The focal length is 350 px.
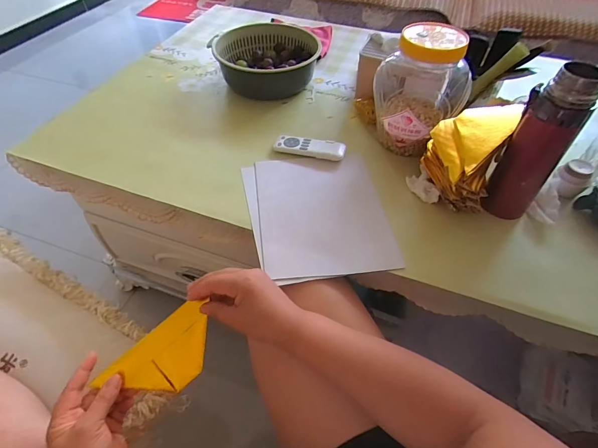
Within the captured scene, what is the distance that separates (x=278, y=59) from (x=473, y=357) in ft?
2.662

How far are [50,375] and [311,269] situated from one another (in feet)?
1.344

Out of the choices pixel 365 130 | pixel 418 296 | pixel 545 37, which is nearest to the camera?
pixel 418 296

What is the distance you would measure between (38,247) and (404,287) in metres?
1.158

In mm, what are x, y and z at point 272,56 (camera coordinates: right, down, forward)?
(-61, -382, 804)

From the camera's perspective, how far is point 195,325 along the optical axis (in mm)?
431

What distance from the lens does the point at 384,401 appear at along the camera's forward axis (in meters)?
0.355

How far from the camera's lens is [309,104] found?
74.3 centimetres

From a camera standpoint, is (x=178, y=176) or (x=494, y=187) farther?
(x=178, y=176)

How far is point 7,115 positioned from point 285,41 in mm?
2076

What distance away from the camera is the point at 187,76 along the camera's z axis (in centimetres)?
81.0

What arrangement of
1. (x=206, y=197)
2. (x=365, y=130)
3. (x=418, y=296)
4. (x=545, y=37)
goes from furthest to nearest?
1. (x=545, y=37)
2. (x=365, y=130)
3. (x=206, y=197)
4. (x=418, y=296)

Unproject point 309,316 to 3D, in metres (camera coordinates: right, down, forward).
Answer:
(0.012, 0.107, 0.404)

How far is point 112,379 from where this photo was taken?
0.418 meters

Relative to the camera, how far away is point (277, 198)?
0.560 meters

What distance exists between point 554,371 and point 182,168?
2.647ft

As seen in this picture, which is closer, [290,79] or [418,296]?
[418,296]

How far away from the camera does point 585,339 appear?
0.441 m

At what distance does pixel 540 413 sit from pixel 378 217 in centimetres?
50.2

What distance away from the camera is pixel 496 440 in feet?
0.948

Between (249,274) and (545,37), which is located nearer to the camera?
(249,274)

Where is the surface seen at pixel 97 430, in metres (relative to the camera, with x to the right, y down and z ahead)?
(-0.216, 0.221, 0.377)

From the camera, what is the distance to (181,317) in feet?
1.409
